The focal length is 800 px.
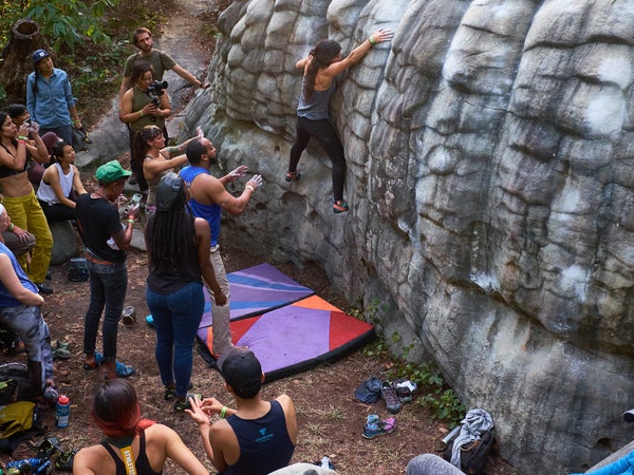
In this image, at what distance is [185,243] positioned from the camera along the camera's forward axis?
600 centimetres

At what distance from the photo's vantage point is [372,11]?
772cm

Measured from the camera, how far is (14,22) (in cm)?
1210

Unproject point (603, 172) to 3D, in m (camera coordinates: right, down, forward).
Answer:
(1.88, -0.42, 5.19)

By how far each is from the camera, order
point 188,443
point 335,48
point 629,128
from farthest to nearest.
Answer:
point 335,48
point 188,443
point 629,128

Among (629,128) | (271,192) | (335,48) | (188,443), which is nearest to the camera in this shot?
(629,128)

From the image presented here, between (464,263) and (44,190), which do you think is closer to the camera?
(464,263)

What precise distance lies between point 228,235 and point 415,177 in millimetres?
4140

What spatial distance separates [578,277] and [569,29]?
1.69 meters

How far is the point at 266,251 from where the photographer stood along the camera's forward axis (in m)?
9.98

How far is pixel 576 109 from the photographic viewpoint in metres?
5.27

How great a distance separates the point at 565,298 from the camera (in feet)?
18.0

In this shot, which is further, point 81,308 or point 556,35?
point 81,308

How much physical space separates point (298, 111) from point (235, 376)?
16.0ft

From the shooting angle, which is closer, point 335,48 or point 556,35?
point 556,35

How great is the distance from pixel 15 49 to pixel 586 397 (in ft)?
30.6

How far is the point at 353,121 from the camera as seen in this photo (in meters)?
7.88

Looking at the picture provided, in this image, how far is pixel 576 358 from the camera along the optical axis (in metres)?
5.53

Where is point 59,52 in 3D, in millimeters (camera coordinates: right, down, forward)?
(-4371, -3151, 13689)

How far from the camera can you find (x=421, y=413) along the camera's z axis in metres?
6.68

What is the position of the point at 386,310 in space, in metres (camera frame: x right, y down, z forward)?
(0.68, 0.72, 7.84)

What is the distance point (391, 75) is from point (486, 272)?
2102mm

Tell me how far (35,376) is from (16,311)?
544 millimetres
